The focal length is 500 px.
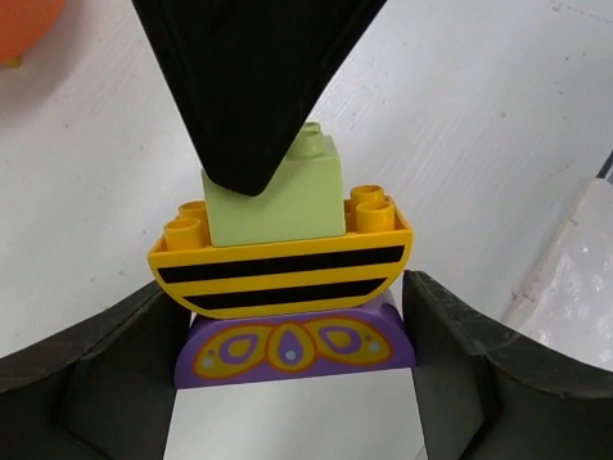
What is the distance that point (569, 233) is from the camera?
1.045ft

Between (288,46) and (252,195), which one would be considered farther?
(252,195)

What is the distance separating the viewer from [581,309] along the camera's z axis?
12.23 inches

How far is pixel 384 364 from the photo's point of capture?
0.422 ft

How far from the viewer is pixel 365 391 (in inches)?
12.13

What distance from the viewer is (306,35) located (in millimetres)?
84

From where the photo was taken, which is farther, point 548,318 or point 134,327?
point 548,318

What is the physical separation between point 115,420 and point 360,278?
61mm

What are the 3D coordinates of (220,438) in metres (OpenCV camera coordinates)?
(-0.052, 0.126, 0.304)

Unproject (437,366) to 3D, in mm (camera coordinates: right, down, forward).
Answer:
(27, 29, 105)

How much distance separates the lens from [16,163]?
0.33m

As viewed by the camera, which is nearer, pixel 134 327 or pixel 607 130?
pixel 134 327

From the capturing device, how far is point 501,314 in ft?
1.03

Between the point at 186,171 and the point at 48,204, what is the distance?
0.304 feet

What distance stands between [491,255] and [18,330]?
0.30 m

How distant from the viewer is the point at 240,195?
0.11 meters

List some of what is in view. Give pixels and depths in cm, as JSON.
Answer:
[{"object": "pale green brick", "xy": [279, 206], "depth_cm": 11.6}, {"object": "purple brick", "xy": [285, 348], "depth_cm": 13.0}, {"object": "yellow black-striped brick", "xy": [279, 260], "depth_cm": 12.1}]

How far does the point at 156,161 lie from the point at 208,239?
22.4 centimetres
